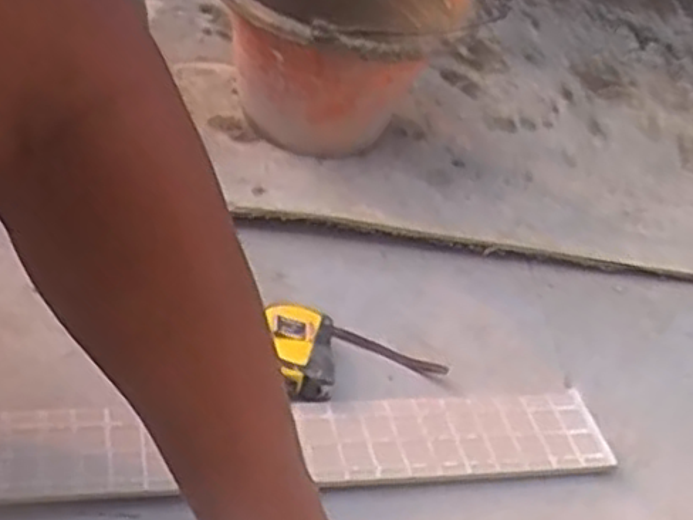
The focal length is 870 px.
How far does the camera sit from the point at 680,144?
3.494 ft

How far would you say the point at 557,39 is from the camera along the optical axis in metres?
1.15

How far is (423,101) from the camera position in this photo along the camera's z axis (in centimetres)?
98.6

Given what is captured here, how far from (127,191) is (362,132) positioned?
56.4cm

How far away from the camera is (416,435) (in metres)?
0.68

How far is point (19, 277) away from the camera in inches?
27.62

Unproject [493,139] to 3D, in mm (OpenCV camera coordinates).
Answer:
(160, -132, 970)

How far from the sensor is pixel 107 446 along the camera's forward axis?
1.945 ft

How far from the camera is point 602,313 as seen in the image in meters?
0.85

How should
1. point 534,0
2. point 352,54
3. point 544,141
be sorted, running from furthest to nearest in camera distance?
point 534,0 > point 544,141 > point 352,54

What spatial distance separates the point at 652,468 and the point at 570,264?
22.1 cm

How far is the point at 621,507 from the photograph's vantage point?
695 mm

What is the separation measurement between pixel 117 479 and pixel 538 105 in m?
0.68

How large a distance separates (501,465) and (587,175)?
398mm

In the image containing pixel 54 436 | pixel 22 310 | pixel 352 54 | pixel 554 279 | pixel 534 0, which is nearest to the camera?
pixel 54 436

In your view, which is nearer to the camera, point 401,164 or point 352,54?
point 352,54

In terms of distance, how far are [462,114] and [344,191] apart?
22.6cm

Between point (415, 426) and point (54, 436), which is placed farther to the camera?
point (415, 426)

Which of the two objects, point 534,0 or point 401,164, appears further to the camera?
point 534,0

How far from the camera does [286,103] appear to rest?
82.2 centimetres

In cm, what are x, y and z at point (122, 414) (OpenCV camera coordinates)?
(-15.9, 10.9, 61.0)

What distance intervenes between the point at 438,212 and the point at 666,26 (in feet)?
1.88

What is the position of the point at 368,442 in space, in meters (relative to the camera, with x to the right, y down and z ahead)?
(0.016, 0.138, 0.666)
